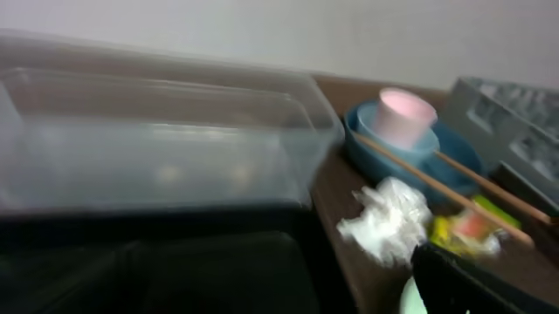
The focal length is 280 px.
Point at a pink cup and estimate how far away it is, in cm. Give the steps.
Pixel: (403, 126)
Opposite edges: (378, 107), (426, 130)
Apparent span = √((426 - 378)² + (130 - 107)²) = 53 px
Actual span ≈ 6.6 cm
Depth = focal length × actual span / apparent span = 280 × 6.6 / 53 = 34.9 cm
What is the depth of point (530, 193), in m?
0.400
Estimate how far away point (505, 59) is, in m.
0.728
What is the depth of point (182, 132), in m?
0.210
